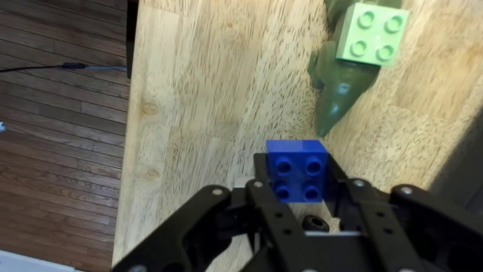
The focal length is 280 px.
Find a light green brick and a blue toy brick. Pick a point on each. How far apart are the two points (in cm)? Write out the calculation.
Light green brick: pixel (373, 34), depth ≈ 16.6 cm
Blue toy brick: pixel (296, 177), depth ≈ 15.6 cm
Offset across the image ≈ 9.7 cm
Depth offset = 16.6 − 15.6 = 1.0 cm
Straight-line distance = √(offset across the image² + depth offset²) = √(9.7² + 1.0²) = 9.8 cm
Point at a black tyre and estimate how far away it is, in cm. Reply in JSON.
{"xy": [315, 223], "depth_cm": 29.2}
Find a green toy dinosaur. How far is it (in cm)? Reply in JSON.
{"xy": [341, 95], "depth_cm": 20.8}
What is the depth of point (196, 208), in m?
0.11
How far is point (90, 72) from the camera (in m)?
1.17
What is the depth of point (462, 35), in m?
0.23
